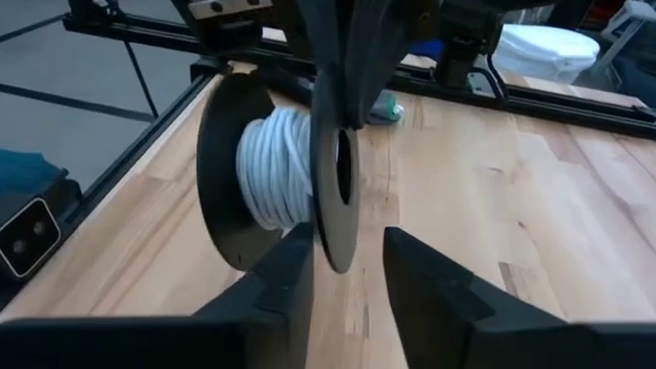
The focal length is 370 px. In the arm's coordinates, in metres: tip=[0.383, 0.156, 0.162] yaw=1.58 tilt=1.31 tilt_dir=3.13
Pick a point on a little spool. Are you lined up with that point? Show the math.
Little spool: pixel (239, 105)
Where the gripper would land, going straight down: (349, 249)
Offset right in the picture: about -0.040 m
Offset up in the picture: about 0.039 m
Picture right, in the arm's axes = (cos(yaw), sin(yaw)) = (cos(1.58), sin(1.58)) = (-0.009, 1.000)
Picture up, in the arm's axes = (-sin(yaw), cos(yaw)) = (-1.000, -0.009)
Move = offset right * picture right + offset up * picture up = -0.040 * (-0.009, 1.000) + 0.039 * (-1.000, -0.009) = (-0.039, -0.040) m
Goal = tip + move = (0.383, 0.156) + (-0.039, -0.040) = (0.344, 0.116) m
Length of the move = sqrt((-0.039)^2 + (-0.040)^2) = 0.056 m
Lined up (within 0.02 m)? 0.056 >= 0.02, so no
